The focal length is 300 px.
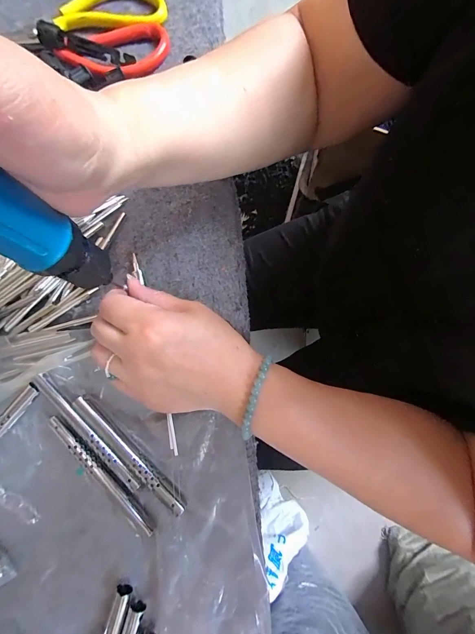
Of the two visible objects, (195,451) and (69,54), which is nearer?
(195,451)

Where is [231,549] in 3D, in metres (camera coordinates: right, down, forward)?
(-0.004, 0.164, 0.215)

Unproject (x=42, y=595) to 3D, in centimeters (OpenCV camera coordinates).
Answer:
(-13.3, 19.0, 20.8)

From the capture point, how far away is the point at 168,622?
0.206m

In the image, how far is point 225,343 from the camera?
199 mm

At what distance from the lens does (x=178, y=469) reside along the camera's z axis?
0.714ft

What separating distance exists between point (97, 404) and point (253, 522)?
14.3 cm

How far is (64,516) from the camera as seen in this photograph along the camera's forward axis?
220 mm

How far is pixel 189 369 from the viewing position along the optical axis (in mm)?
193

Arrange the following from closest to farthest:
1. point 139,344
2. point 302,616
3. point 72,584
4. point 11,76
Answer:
1. point 11,76
2. point 139,344
3. point 72,584
4. point 302,616

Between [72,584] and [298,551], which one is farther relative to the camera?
[298,551]

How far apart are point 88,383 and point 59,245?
128 mm

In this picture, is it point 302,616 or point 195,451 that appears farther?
point 302,616

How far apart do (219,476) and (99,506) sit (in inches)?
3.56

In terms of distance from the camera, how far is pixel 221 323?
208mm

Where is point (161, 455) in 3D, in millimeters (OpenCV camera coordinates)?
(-55, 100, 220)

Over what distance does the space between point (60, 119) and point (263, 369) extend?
16.0 centimetres

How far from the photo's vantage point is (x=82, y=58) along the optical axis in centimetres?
28.5

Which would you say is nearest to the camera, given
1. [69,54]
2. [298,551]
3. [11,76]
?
[11,76]

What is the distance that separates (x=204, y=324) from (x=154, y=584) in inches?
7.44

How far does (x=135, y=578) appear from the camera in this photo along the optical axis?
0.214 meters

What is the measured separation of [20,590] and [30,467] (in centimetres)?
7.7

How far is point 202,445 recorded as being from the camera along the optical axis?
8.89 inches
